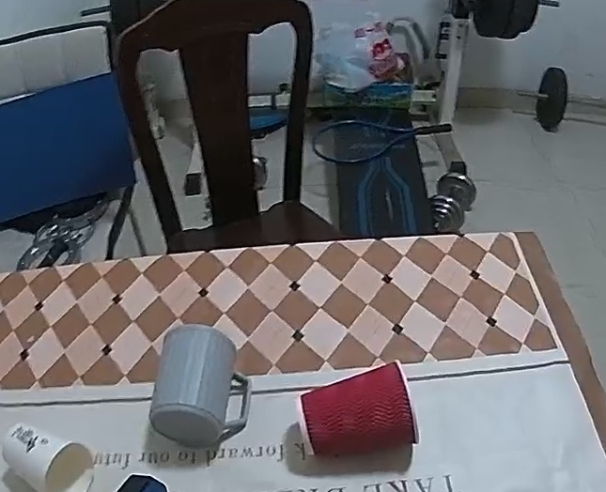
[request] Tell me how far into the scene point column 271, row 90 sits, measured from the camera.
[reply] 251.2 cm.
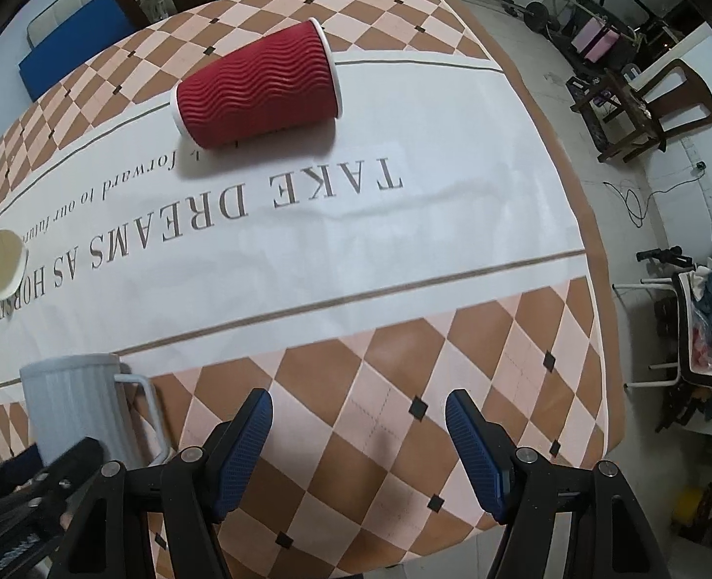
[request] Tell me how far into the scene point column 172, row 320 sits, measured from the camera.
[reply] 18.3 cm.
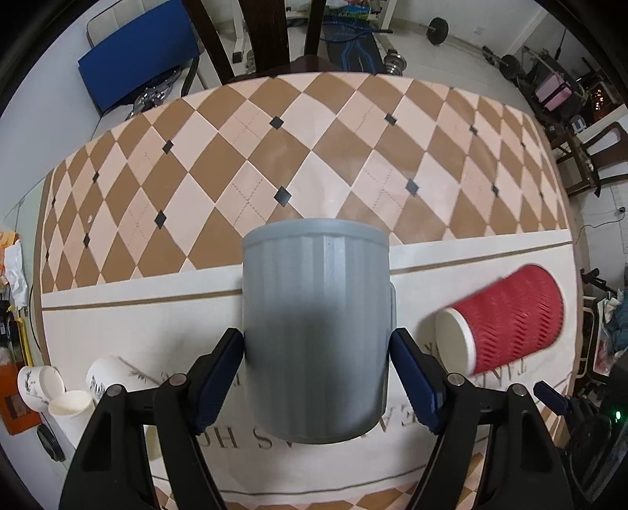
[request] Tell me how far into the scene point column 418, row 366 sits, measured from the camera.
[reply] 8.0 cm.
